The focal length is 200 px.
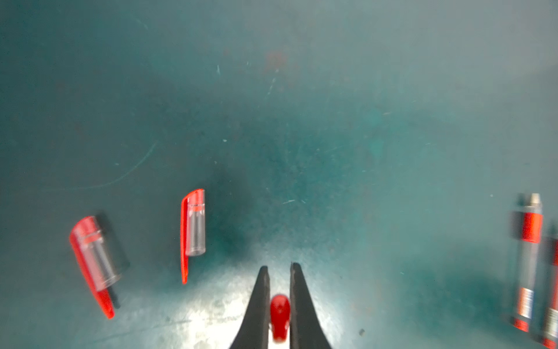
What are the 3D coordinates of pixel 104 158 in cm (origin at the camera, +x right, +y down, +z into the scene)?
(-9.9, -0.5, 11.2)

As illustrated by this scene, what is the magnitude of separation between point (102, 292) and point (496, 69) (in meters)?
0.41

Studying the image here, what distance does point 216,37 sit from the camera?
136mm

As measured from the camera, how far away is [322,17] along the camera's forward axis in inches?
6.36

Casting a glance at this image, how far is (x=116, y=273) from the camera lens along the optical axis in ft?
0.36

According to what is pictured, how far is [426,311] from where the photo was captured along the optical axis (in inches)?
6.69

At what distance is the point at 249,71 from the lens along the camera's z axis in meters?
0.14

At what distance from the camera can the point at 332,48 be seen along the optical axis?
0.532 feet

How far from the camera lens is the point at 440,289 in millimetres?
176

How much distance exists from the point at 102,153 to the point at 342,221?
164 mm

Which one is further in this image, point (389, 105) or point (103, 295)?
point (389, 105)

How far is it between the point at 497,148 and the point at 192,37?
0.32 m

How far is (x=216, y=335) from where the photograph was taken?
0.12m

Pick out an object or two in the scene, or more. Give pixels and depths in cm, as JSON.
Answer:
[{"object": "loose cap", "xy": [193, 229], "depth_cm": 11.6}, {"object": "red cap", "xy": [279, 313], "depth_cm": 8.2}]

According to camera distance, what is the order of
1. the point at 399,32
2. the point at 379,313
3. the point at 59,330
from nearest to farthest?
the point at 59,330
the point at 379,313
the point at 399,32

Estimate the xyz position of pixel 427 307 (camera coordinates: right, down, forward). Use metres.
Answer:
(0.132, 0.114, 0.171)

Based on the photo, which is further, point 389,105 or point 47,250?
point 389,105

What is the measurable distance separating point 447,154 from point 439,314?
13.8 cm
